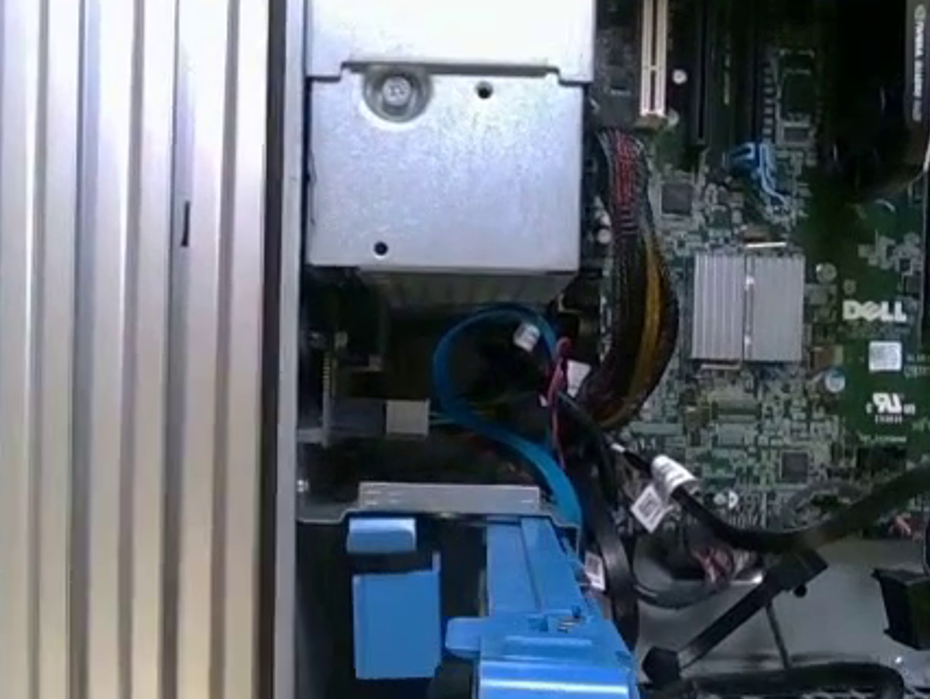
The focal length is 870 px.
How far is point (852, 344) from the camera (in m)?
0.345
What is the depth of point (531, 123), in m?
0.197
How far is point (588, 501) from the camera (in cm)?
26.1
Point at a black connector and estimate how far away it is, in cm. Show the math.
Location: (913, 593)
Opposite edges: (907, 569), (924, 648)
Span in pixels = √((924 − 907)² + (648 − 569)²) = 81 px
True span ≈ 1.5 cm
Distance = focal length × true span ÷ span in pixels = 870 × 1.5 ÷ 81 = 16.1 cm
